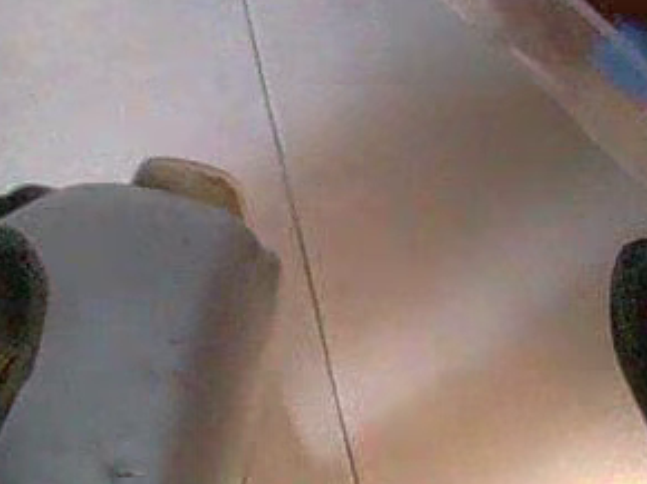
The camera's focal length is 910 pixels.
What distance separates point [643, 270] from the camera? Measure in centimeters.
10

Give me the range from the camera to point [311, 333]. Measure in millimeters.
554

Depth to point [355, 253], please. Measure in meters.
0.55

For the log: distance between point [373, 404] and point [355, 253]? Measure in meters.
0.09

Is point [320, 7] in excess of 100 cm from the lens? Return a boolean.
false

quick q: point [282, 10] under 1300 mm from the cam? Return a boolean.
true

